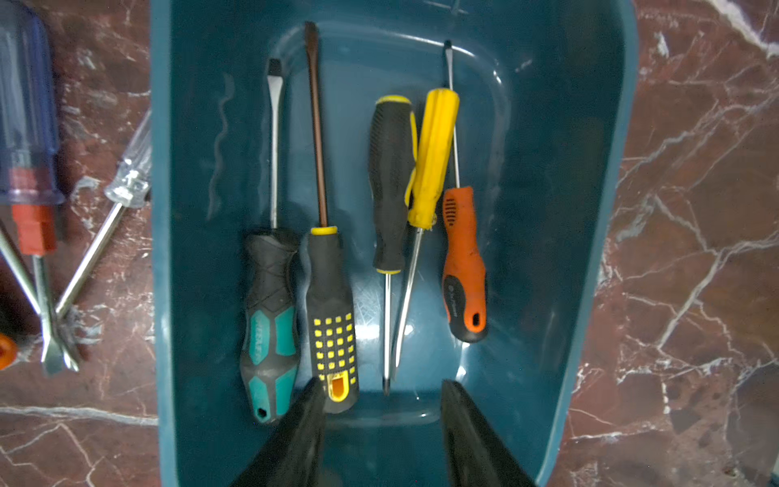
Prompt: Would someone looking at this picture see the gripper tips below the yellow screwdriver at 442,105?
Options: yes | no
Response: yes

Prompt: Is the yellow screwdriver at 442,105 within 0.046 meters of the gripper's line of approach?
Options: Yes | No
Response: No

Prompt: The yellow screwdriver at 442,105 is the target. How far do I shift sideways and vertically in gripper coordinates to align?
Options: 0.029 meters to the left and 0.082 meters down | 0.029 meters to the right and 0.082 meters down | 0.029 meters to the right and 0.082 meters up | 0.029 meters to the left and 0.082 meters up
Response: 0.029 meters to the right and 0.082 meters up

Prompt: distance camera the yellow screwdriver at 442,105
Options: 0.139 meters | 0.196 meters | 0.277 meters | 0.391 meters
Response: 0.139 meters

